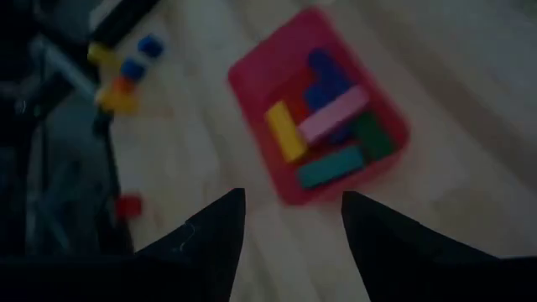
Can you tell if the green block at (340, 163) is to the right of your hand?
Options: No | Yes
Yes
To reach the red plastic tub at (271, 76) in this image, which way should the green block at (340, 163) go vertically?
Options: up | down
up
In the frame, which way do you look from the long pink block at (347, 105) to find the green block at (340, 163): down or up?
Options: up | down
down
Is moving the gripper left a move away from the red plastic tub at (271, 76)?
Options: Yes | No
No
If I jog the gripper right, will it be heading away from the long pink block at (347, 105)?
Options: Yes | No
No
